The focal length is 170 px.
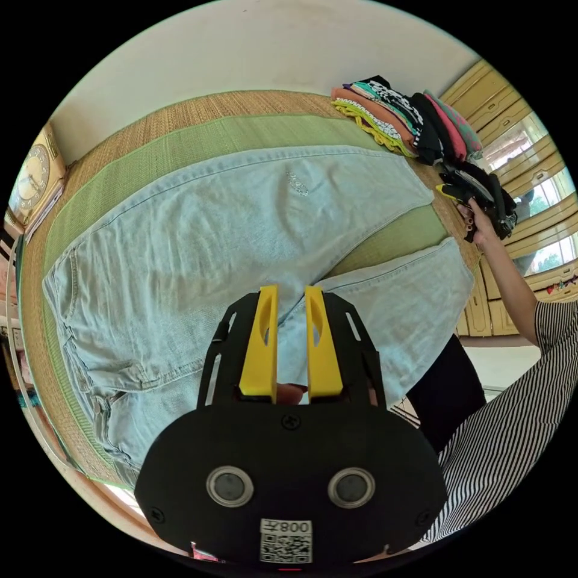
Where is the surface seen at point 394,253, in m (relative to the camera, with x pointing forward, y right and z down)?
(0.341, 0.237, -0.092)

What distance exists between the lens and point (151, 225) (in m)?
0.21

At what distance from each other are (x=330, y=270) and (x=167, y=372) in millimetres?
305

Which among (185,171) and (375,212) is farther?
(375,212)

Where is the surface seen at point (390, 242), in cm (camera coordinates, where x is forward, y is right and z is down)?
(34.3, 23.0, -11.8)

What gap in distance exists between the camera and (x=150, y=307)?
191 mm

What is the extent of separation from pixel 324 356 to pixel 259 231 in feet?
0.78

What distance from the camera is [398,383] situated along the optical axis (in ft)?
0.91

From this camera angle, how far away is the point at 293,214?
28.4 cm

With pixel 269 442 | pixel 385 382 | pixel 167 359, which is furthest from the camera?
pixel 385 382

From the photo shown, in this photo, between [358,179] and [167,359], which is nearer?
[167,359]

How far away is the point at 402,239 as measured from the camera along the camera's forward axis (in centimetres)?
35.8

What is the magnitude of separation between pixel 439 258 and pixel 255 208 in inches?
20.41

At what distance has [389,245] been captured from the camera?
1.119ft

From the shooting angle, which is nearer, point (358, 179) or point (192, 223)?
point (192, 223)

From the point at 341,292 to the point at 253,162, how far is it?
310mm

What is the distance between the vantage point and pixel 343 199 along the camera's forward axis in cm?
32.4

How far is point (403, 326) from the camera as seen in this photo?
304 mm

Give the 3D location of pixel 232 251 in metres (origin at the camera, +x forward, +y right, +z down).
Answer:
(0.243, -0.088, -0.064)

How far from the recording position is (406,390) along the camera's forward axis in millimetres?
279

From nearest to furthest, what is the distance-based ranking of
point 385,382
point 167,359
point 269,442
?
point 269,442
point 167,359
point 385,382

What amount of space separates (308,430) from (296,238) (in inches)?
10.63

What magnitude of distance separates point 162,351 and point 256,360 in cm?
20.5
